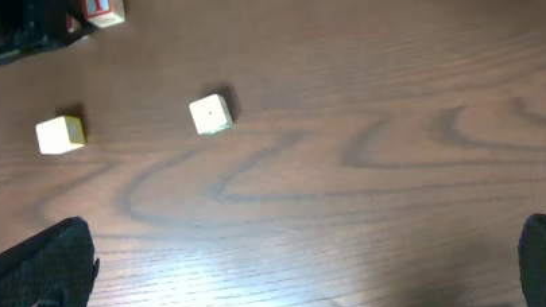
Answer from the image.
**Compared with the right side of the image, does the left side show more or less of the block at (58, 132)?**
more

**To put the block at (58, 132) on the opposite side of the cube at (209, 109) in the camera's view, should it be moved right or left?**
right

